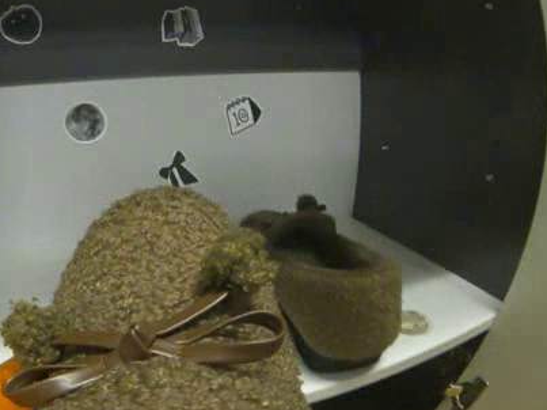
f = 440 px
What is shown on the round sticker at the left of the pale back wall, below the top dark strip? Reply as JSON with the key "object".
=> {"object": "moon"}
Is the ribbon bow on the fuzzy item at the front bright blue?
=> No, it's brown.
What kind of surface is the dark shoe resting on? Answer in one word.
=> Shelf
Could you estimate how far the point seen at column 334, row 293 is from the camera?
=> Roughly 264 mm.
